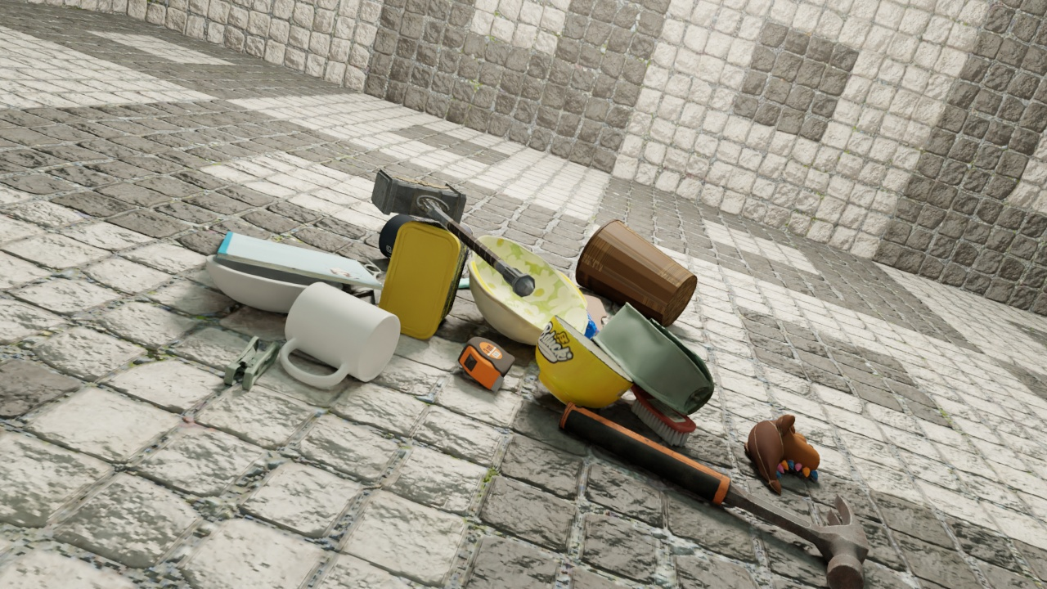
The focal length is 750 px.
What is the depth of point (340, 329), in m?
0.723
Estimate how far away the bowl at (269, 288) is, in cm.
84.7
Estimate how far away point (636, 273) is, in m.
1.196
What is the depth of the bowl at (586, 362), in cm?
84.6
